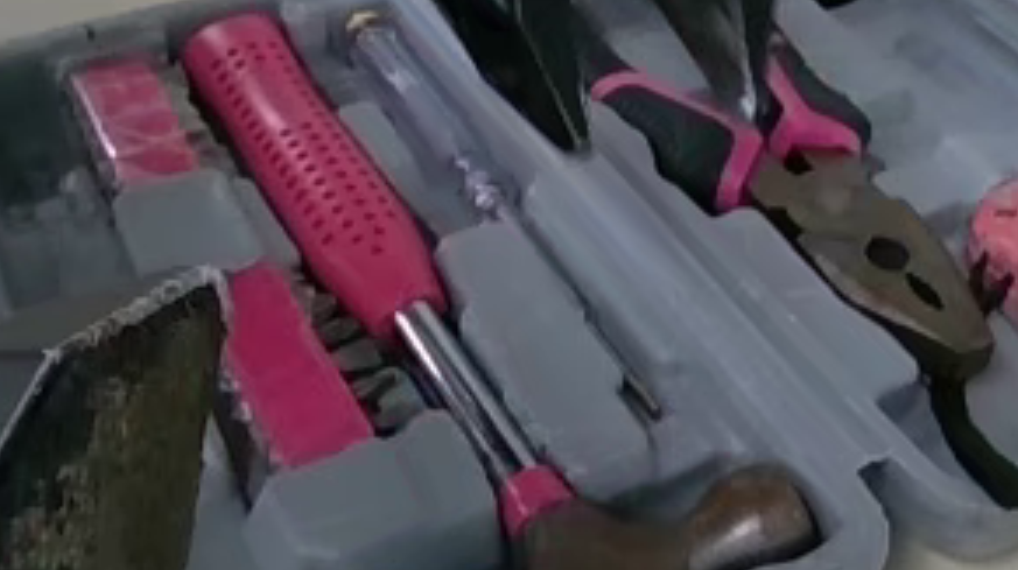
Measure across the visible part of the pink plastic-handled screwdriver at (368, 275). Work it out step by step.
Real size ≈ 2.0 cm
Edges: (337, 296), (421, 240)
Size in pixels = √((421 - 337)² + (296 - 240)²) = 101 px
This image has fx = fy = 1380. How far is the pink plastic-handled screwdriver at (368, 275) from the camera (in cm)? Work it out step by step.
Depth = focal length · real size / size in pixels = 1380 · 2.0 / 101 = 27.3 cm
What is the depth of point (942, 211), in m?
0.277
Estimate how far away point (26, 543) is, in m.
0.068
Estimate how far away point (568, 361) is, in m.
0.244
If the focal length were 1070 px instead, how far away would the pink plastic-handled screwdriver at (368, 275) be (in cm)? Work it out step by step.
Depth = focal length · real size / size in pixels = 1070 · 2.0 / 101 = 21.2 cm
